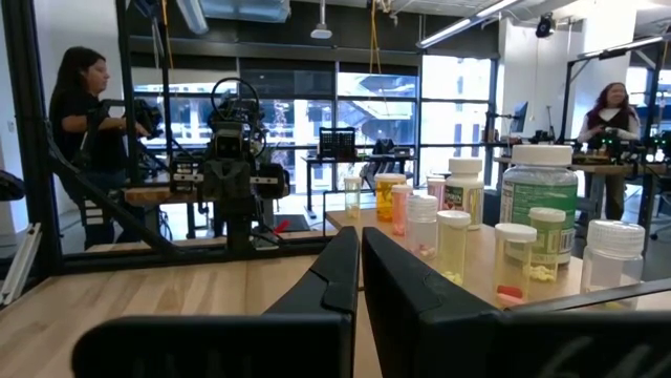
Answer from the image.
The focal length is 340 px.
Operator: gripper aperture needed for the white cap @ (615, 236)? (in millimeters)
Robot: About 27mm, judging by the image.
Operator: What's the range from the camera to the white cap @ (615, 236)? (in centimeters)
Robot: It's 27.4cm away.
